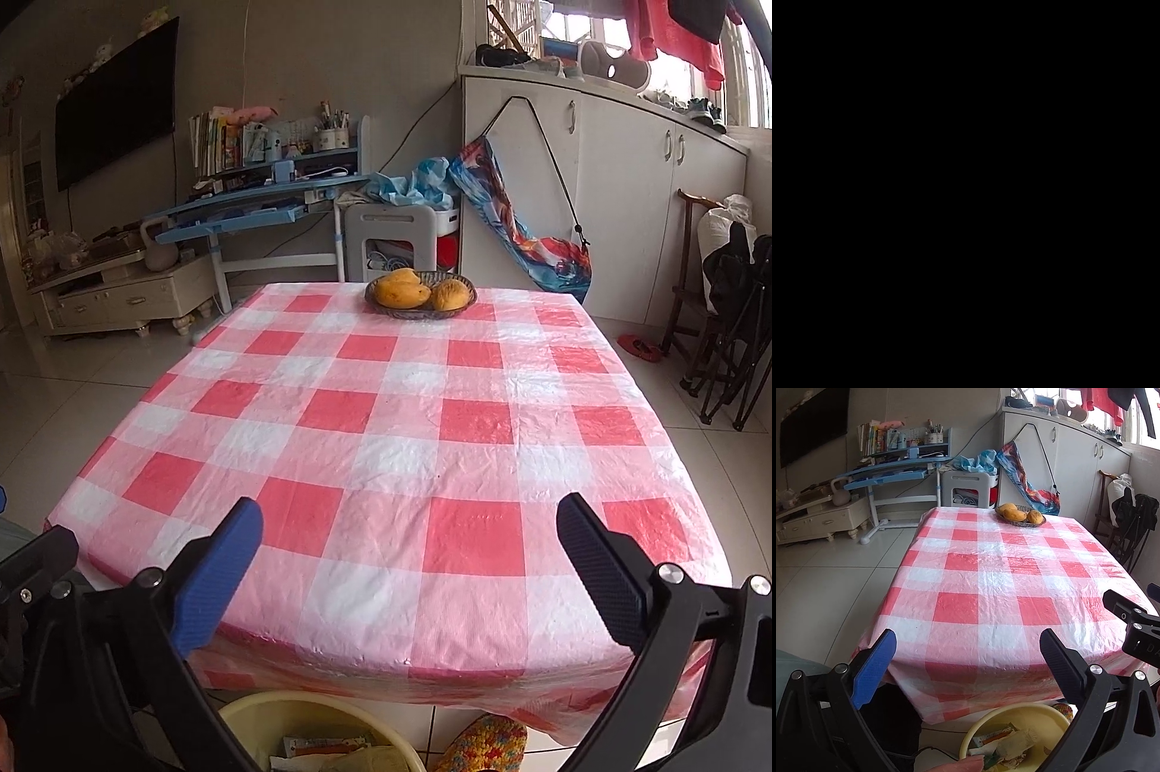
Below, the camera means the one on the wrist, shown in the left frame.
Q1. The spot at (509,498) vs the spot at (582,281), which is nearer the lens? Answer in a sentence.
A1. The spot at (509,498) and the spot at (582,281) differ in depth, and the closer of them is the spot at (509,498).

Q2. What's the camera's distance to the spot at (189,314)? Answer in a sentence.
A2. The image puts the spot at (189,314) at a depth of 63.0 inches.

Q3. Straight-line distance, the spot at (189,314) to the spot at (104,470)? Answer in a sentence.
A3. Taking depth into account, the spot at (189,314) and the spot at (104,470) are 63.4 inches apart.

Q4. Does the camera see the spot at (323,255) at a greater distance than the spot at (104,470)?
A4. Yes.

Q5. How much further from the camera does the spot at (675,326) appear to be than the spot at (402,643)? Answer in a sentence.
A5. Relative to the spot at (402,643), the spot at (675,326) is further back by 37.5 inches.

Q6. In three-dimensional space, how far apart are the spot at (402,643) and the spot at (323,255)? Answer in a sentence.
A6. Taking depth into account, the spot at (402,643) and the spot at (323,255) are 53.9 inches apart.

